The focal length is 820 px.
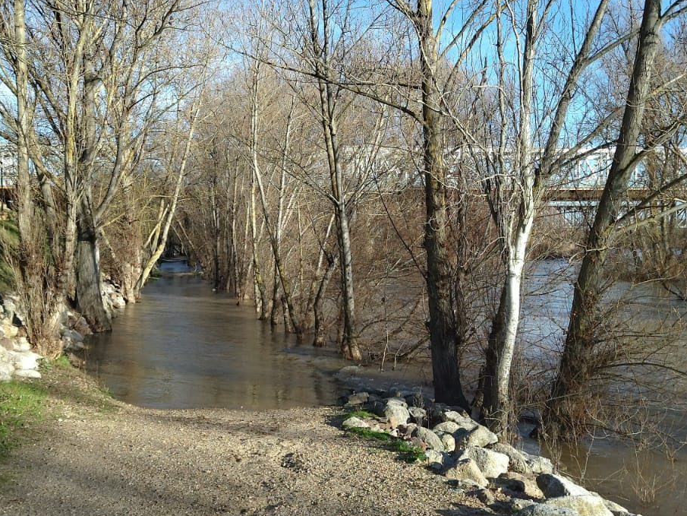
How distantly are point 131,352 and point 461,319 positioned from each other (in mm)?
7994

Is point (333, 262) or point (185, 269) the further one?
point (185, 269)

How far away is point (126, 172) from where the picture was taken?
2333 centimetres

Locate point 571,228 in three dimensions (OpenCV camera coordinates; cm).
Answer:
(336, -44, 1249)

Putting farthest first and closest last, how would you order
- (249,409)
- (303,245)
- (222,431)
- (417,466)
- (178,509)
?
(303,245) > (249,409) > (222,431) > (417,466) > (178,509)

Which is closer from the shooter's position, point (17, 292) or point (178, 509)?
point (178, 509)

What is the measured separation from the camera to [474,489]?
6544 millimetres

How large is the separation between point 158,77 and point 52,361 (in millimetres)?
10234

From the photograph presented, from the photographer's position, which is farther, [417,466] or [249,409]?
[249,409]

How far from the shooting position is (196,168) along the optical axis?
116ft

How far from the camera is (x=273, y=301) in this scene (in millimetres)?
21651

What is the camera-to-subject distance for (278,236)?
69.4 feet

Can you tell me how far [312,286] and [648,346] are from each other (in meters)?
11.1

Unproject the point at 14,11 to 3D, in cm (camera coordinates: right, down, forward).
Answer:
(-657, -493, 1590)

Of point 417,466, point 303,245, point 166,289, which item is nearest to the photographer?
point 417,466

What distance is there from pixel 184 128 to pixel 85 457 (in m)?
21.6

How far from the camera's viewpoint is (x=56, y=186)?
722 inches

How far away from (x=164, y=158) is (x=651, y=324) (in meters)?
22.6

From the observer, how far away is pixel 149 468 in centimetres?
684

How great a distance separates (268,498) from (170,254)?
194ft

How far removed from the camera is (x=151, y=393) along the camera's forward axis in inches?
482

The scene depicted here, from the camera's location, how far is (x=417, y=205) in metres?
16.9

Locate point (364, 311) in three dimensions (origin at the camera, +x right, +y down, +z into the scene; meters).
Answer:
(0.46, 1.18, 18.36)
